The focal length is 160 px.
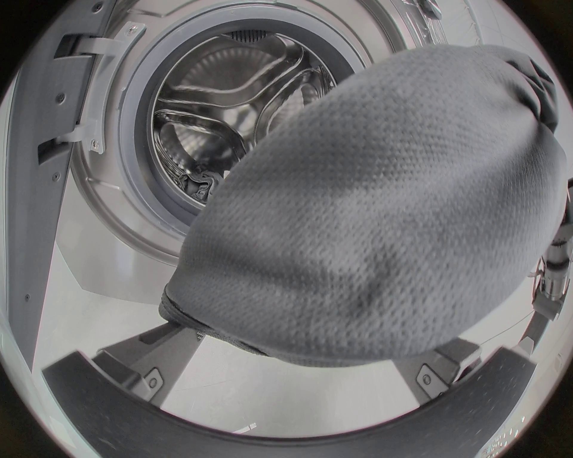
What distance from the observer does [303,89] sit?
338mm

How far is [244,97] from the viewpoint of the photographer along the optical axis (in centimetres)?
30.0

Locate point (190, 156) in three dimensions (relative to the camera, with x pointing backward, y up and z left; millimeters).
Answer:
(-398, 220, 291)

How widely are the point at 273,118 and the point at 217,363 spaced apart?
2.247 feet

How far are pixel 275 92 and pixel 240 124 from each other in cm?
12.4

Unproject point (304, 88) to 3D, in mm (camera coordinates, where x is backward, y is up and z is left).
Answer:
(-339, 392, -52)

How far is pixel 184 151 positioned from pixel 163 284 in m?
0.364

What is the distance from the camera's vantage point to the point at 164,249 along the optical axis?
21.4 centimetres

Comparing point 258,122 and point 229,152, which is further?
point 229,152

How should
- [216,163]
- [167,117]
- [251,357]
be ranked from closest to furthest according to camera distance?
[167,117]
[251,357]
[216,163]

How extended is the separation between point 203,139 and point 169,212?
1.042ft

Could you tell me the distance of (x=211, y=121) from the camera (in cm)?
32.1

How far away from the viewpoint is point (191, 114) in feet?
0.960

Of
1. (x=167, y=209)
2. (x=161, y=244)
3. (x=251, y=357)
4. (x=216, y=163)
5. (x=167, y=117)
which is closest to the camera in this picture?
(x=167, y=209)

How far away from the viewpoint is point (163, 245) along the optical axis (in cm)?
20.8

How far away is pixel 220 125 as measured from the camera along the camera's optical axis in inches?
13.21

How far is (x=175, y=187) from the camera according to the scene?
0.703 ft

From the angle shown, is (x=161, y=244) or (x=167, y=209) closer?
(x=167, y=209)

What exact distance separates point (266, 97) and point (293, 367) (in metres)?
0.822

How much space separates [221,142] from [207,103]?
0.401 feet

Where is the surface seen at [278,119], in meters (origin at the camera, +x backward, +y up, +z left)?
(-0.377, 0.306, 0.021)

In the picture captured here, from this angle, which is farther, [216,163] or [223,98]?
[216,163]

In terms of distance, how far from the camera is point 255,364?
368 millimetres
